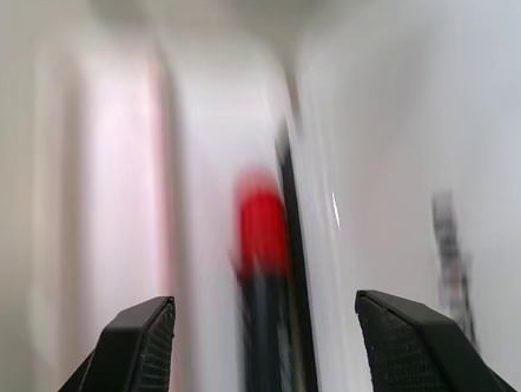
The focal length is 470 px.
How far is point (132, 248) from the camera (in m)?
0.163
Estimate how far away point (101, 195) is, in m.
0.165
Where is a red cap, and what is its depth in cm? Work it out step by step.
Position in the image: (262, 208)
Edge pixels: (240, 223), (284, 222)
Size in pixels = √((284 - 240)² + (223 - 222)²) = 44 px
Physical size ≈ 1.5 cm
Depth = focal length · physical size / size in pixels = 470 · 1.5 / 44 = 16.0 cm
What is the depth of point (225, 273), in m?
0.167
